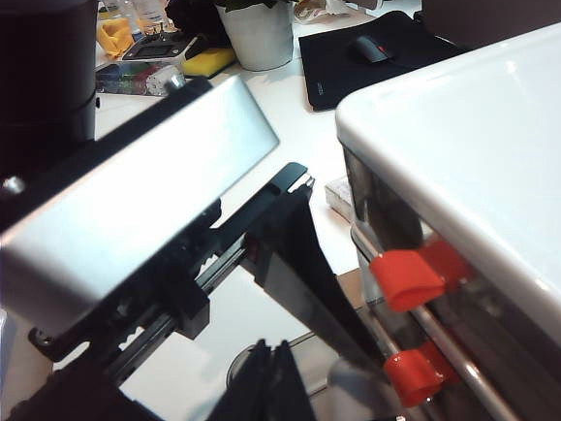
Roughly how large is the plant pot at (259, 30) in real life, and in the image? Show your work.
Actual span ~ 13.8 cm
Edges: (254, 4), (258, 70)
Span in pixels = sqrt((258 - 254)**2 + (70 - 4)**2) = 66 px
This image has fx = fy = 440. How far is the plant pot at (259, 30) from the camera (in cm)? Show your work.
Depth = focal length * actual span / span in pixels = 440 * 13.8 / 66 = 92.0 cm
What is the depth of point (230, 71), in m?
0.98
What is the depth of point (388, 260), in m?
0.12
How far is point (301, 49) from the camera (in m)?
0.96
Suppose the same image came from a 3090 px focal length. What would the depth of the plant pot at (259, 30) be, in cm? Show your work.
Depth = focal length * actual span / span in pixels = 3090 * 13.8 / 66 = 646.1 cm
